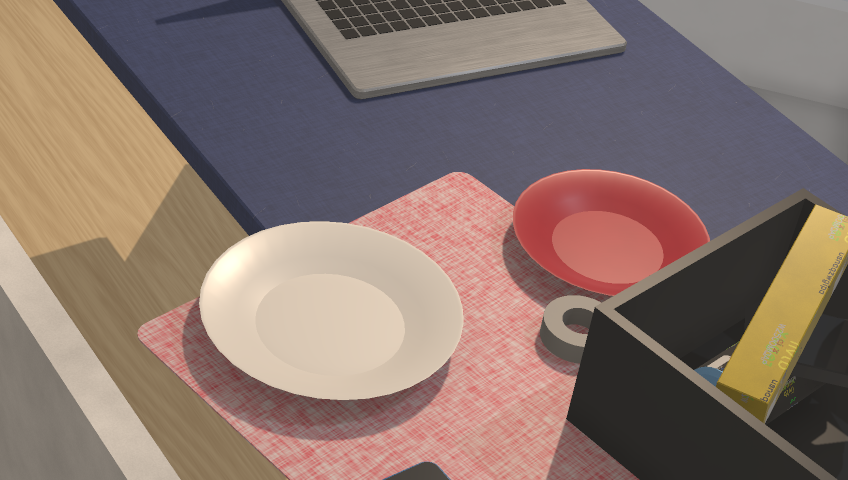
<question>So how far away from us is the box at (787,314) in this picture in metres?</question>
<answer>1.2</answer>
<question>Can you tell how far the plate at (331,310) is from the camera in metres?</question>
<answer>1.3</answer>
<question>Check if the surface at (325,2) is closer to camera than the surface at (241,351).</question>
<answer>No</answer>
<question>At what distance from the camera does the surface at (335,366) appear in metres?</question>
<answer>1.3</answer>
<question>Depth of the surface at (626,276) from the viewer in metres?</question>
<answer>1.4</answer>
<question>I want to know how far the surface at (399,273) is from the camera. Give it in metres.</question>
<answer>1.4</answer>
